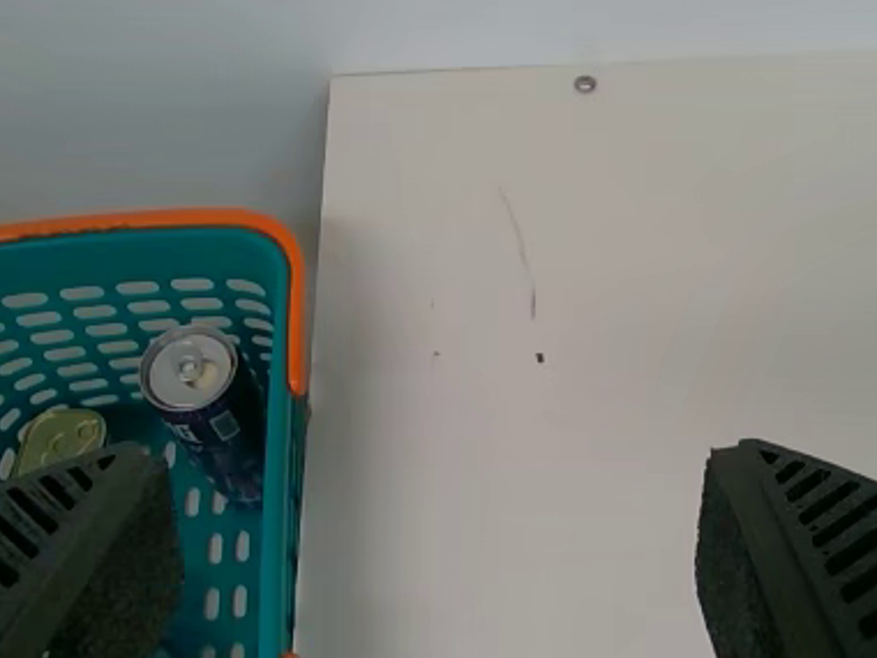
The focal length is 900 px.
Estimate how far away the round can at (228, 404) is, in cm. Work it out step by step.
Actual size ~ 5.2 cm
Edge pixels: (180, 440), (256, 384)
Apparent size = sqrt((256 - 180)**2 + (440 - 384)**2) = 94 px
Depth = focal length * actual size / apparent size = 900 * 5.2 / 94 = 49.8 cm
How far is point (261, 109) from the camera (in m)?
0.624
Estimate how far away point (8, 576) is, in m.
0.092
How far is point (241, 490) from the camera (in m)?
0.576
